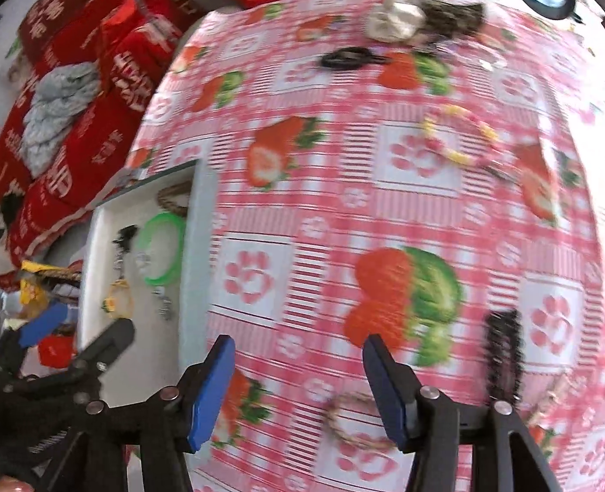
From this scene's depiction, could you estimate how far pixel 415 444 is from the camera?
5.7 cm

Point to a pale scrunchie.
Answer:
(397,14)

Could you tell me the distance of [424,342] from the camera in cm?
16.6

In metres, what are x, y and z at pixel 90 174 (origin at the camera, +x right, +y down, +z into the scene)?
(-1.014, -0.379, 0.968)

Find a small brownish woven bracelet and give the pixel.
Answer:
(348,420)

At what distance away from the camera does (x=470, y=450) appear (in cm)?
12.6

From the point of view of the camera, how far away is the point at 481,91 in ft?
0.654

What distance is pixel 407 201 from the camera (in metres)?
0.197

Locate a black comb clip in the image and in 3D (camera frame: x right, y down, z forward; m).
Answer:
(501,355), at (0.140, 0.071, 0.138)

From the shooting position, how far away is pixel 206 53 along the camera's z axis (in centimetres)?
38.6

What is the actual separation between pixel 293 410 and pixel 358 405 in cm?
5.2

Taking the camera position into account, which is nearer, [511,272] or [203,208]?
[511,272]

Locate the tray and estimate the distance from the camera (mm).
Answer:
[196, 236], 221 mm

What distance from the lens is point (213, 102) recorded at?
1.041 feet

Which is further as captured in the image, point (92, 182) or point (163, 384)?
point (92, 182)

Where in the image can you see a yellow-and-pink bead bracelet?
(457, 136)

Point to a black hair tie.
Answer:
(346,58)

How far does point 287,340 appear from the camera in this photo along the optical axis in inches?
7.81

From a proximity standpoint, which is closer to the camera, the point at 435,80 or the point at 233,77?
the point at 435,80

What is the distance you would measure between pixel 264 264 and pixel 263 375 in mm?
91

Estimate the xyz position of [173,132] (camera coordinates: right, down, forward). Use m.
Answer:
(-0.184, -0.169, 0.332)

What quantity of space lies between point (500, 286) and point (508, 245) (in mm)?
33

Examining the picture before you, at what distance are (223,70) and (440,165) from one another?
34.4 centimetres
